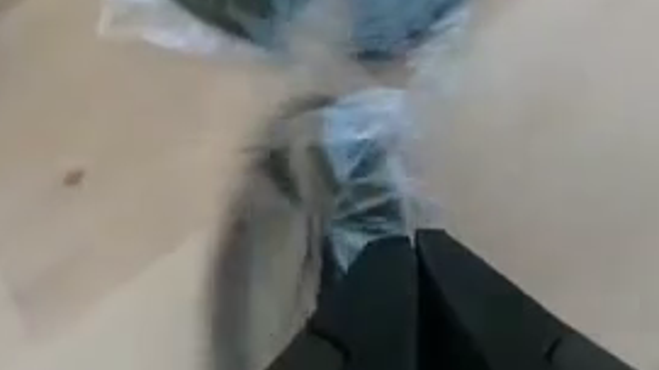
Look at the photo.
[request] Depth to point (533, 208), please.
[reply] 19 cm
[request] Relative to the camera, is point (30, 237) nearer than point (482, 164)? Yes or no?
[reply] No
[request] How much distance lies between point (30, 237) and point (533, 208), point to point?
[reply] 14 cm
[request] Checking: how far is point (234, 122) from my camera right now?
[reply] 21 cm
[request] How far is point (290, 132) from me, looking through this camera?
[reply] 21 cm
